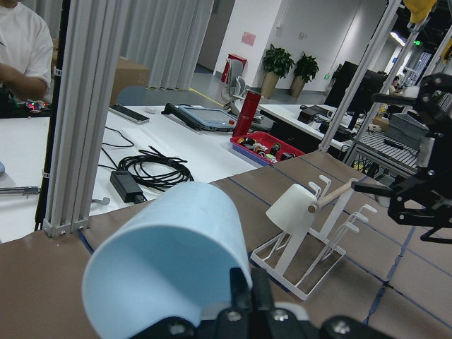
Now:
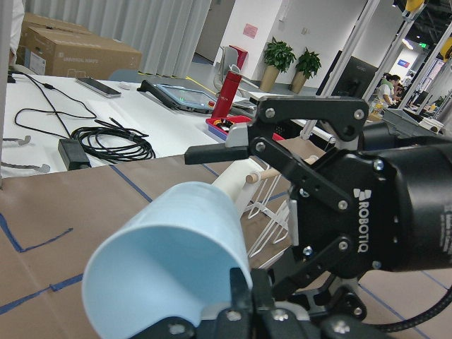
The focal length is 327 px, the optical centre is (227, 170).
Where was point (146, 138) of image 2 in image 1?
[184, 163]
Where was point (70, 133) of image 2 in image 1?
[116, 163]
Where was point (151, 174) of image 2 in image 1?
hidden
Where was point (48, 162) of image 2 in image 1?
[106, 194]
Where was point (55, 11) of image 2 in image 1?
hidden
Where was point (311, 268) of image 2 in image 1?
moved
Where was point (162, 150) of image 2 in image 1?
[198, 174]
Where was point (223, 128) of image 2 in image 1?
[247, 147]
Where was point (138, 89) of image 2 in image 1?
[162, 112]
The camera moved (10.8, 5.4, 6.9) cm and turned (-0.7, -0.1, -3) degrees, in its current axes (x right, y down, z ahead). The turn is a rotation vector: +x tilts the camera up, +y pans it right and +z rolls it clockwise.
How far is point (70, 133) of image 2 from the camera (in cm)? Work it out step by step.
In image 1: (116, 163)
Lens distortion: small
Corrected for the turn = (116, 163) rotated by (0.7, 0.1, 3) degrees = (117, 153)
Shift in x = 117 - 70 = 47 px
Pixels from centre = 117 - 227 = -110 px
Depth = (focal length · move right - pixels from centre · move ahead) / shift = (327 · 10.8 - (-110) · 6.9) / 47 = (3531.6 - (-759)) / 47 = 4290.6 / 47 = 91.3 cm
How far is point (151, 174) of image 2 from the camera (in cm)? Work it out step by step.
In image 1: hidden, so can't triangulate
Depth by eye ≈ 72.7 cm
